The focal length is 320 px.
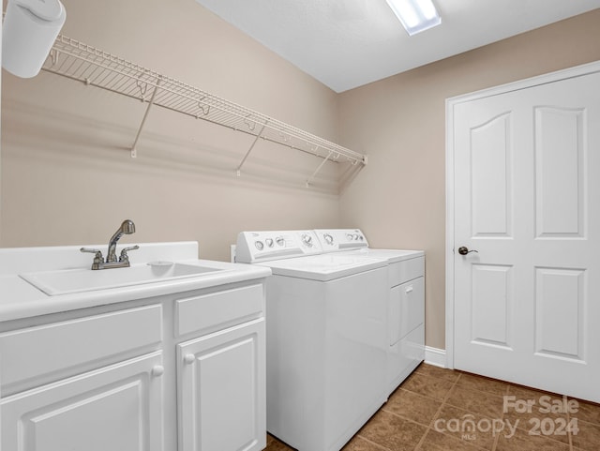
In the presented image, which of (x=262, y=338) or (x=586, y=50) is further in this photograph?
(x=586, y=50)

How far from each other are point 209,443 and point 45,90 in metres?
1.53

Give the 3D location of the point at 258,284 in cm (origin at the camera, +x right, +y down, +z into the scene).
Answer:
(-18, 25, 135)

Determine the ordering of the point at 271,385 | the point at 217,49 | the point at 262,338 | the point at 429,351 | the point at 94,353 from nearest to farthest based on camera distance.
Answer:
the point at 94,353 < the point at 262,338 < the point at 271,385 < the point at 217,49 < the point at 429,351

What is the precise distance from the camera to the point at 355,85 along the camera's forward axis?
2885 mm

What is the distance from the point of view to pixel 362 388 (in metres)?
1.65

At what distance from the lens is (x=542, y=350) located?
2051mm

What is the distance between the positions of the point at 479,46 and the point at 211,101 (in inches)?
76.3

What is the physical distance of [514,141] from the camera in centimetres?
213

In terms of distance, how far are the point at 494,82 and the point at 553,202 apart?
91cm

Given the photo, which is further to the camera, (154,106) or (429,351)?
(429,351)

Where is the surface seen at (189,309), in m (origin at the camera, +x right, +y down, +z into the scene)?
(-0.38, 0.29, 1.08)

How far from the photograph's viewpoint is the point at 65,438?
0.82 meters

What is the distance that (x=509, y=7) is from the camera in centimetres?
188

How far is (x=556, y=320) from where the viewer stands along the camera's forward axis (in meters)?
2.01

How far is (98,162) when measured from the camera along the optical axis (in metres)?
1.46

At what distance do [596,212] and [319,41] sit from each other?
205 centimetres

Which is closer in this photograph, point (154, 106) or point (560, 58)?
point (154, 106)

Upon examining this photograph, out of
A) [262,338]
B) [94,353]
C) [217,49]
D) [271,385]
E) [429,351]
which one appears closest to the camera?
[94,353]

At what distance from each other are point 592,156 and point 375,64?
1559mm

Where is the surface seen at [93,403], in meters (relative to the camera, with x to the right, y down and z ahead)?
(-0.56, 0.48, 0.86)

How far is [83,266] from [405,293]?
1856 millimetres

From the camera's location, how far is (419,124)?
2545 millimetres
